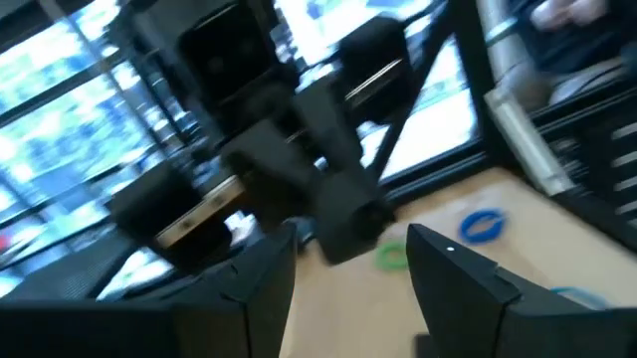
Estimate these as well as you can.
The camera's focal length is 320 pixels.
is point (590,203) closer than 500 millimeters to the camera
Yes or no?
yes
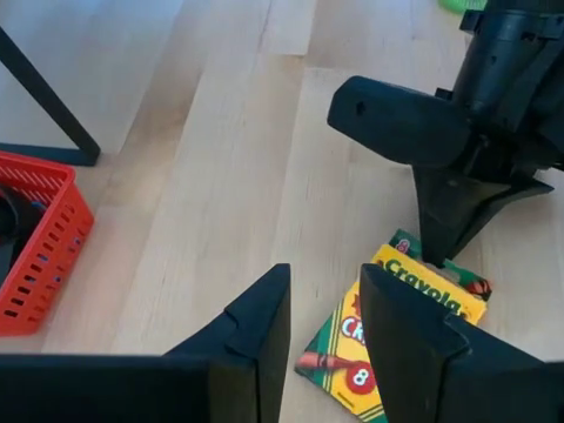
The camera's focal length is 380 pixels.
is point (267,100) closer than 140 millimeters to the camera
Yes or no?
no
